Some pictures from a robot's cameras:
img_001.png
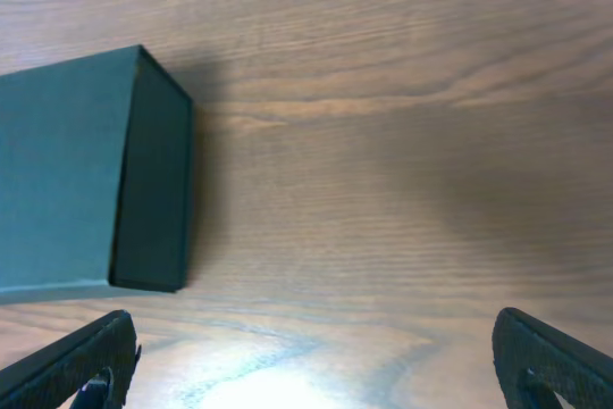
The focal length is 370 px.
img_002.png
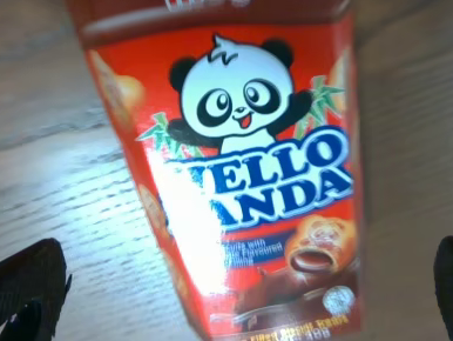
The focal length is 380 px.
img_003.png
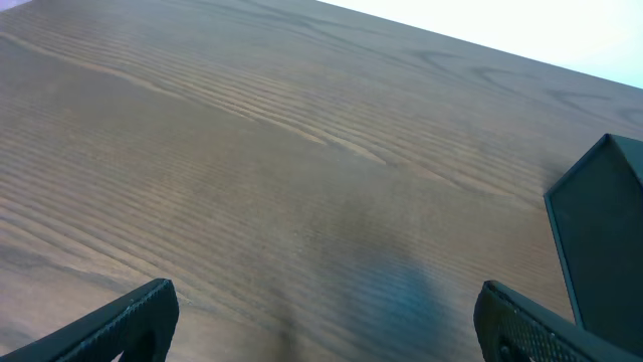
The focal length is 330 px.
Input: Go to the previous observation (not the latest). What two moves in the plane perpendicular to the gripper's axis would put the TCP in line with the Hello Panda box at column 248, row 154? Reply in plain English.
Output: 0.001 meters to the right and 0.019 meters up in the gripper's own frame.
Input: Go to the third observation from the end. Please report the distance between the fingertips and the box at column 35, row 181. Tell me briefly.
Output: 0.256 meters.
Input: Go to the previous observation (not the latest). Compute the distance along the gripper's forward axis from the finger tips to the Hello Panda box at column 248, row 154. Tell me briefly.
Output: 0.024 meters from the fingertips.
